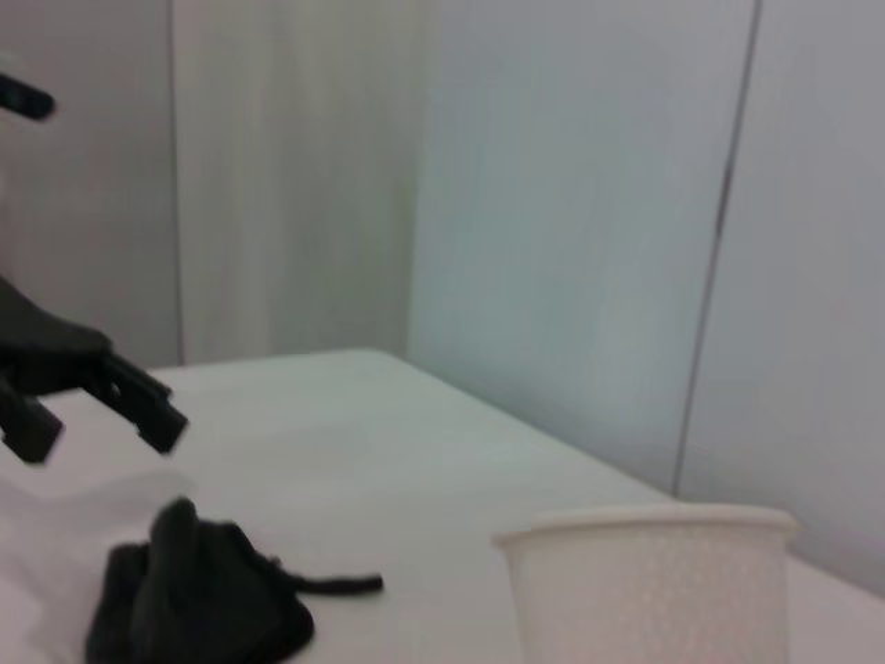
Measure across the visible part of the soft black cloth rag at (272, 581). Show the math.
Real span: about 13.3 cm
Opposite edges: (104, 581), (382, 581)
Apparent span = 382 - 104 = 278 px
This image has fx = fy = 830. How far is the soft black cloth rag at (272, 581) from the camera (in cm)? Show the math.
Distance from the camera = focal length * real span / apparent span = 830 * 13.3 / 278 = 39.7 cm
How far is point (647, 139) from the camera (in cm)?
61.2
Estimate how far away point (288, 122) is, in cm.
141.5
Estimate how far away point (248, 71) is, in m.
1.528
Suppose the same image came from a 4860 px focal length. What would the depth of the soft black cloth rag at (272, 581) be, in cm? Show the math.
Distance from the camera = focal length * real span / apparent span = 4860 * 13.3 / 278 = 232.5 cm
